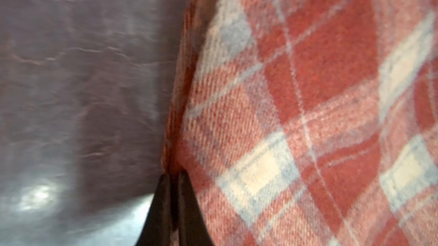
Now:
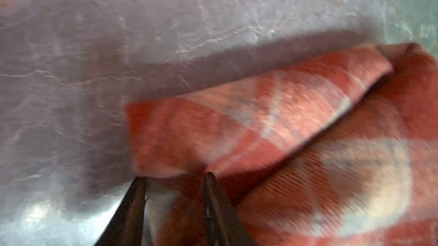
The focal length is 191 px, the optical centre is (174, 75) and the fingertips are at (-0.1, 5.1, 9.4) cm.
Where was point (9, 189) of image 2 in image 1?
[72, 165]
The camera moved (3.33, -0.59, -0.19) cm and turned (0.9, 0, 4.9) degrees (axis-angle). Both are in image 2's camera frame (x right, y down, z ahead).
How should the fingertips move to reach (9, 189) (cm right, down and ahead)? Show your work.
Same point in image 1: (72, 165)
Lens distortion: small
Without the rotation = (72, 165) rotated by (-0.9, 0, -4.9) degrees = (79, 177)
Disparity in x = 79 - 9 = 70 px
Pixels from centre = 79 - 174 = -95 px
Depth = (focal length · move right - pixels from centre · move ahead) / disparity = (191 · 3.33 - (-95) · (-0.19)) / 70 = (636.03 - 18.05) / 70 = 617.98 / 70 = 8.8 cm
Right of the camera ≈ -7.6 cm
Down from the camera ≈ 5.0 cm
Offset = (right, down, depth) - fingertips = (-7.6, 5.0, 8.8) - (-0.1, 5.1, 9.4) = (-7.5, -0.1, -0.6) cm
Between the fingers? no
